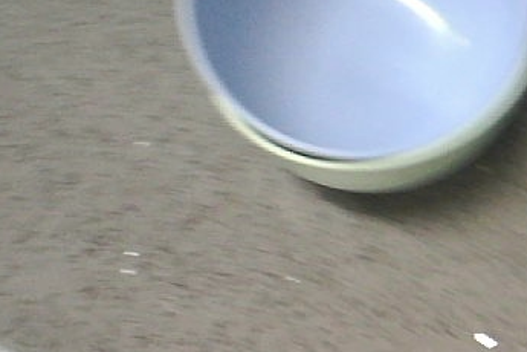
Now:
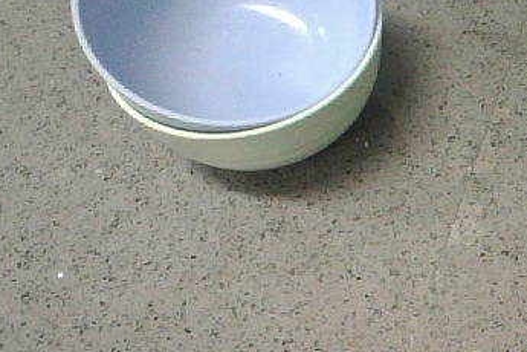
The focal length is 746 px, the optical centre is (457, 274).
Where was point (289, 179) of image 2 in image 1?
[390, 200]
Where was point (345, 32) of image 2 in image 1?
[481, 37]
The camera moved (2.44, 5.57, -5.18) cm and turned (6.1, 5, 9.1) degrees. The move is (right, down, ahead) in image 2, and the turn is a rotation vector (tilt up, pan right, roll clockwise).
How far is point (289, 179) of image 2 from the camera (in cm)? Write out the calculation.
In image 1: (390, 200)
Lens distortion: small
With the camera's turn undone = (390, 200) rotated by (-6.1, -5, -9.1) degrees = (320, 296)
Disparity in y = 296 - 179 = 117 px
Pixels from centre = 296 - 274 = 22 px
Depth = (focal length * move down - pixels from centre * move ahead) / disparity = (746 * 5.57 - 22 * (-5.18)) / 117 = (4155.22 - (-113.96)) / 117 = 4269.18 / 117 = 36.5 cm
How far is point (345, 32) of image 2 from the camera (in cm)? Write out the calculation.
In image 1: (481, 37)
Lens distortion: small
With the camera's turn undone = (481, 37) rotated by (-6.1, -5, -9.1) degrees = (386, 125)
Disparity in y = 125 - 32 = 93 px
Pixels from centre = 125 - 274 = -149 px
Depth = (focal length * move down - pixels from centre * move ahead) / disparity = (746 * 5.57 - (-149) * (-5.18)) / 93 = (4155.22 - 771.82) / 93 = 3383.4 / 93 = 36.4 cm
